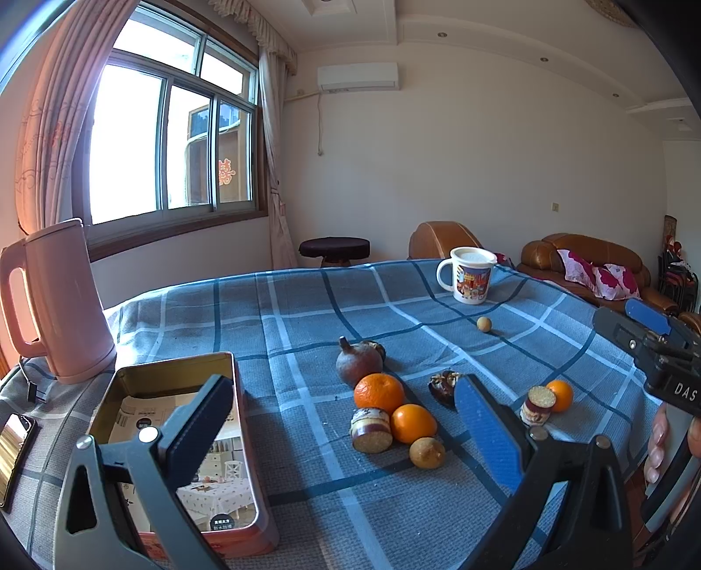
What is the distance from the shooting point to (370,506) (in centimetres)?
14.9

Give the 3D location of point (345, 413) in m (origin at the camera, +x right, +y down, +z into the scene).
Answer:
(0.003, 0.111, 0.247)

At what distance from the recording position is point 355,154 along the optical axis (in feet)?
7.617

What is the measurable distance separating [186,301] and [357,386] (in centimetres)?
35.0

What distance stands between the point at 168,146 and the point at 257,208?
1.135m

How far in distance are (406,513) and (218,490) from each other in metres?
0.141

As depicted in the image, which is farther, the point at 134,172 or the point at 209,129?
the point at 209,129

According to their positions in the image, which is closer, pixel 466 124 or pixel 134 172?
pixel 134 172

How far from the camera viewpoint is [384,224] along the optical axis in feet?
8.251

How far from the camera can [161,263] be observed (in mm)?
1182

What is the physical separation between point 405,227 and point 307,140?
4.351 ft

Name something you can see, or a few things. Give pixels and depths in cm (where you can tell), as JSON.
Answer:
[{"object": "small orange", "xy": [560, 396], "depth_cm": 19.8}, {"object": "little round tan fruit", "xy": [483, 325], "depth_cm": 38.9}, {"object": "pink kettle", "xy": [57, 303]}, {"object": "large orange", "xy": [379, 393], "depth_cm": 22.9}, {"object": "bench", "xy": [336, 248], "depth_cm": 211.8}, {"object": "smaller orange", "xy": [413, 423], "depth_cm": 19.9}]

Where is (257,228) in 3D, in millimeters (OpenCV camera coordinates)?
(-748, -627, 2219)

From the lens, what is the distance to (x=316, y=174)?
8.033 ft

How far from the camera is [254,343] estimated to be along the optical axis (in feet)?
1.217

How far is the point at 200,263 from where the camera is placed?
4.987 ft

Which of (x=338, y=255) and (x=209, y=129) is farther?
(x=338, y=255)

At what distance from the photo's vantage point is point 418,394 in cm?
26.7
